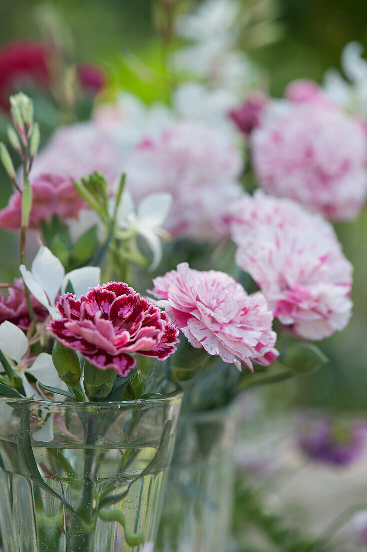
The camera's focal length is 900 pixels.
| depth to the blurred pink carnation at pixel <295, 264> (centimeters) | 36 |
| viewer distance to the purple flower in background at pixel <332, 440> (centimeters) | 64 |
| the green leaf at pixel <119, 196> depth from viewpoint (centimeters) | 37 |
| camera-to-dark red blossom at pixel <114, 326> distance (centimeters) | 30 |
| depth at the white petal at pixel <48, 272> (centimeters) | 34 |
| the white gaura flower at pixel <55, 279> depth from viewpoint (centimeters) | 34 |
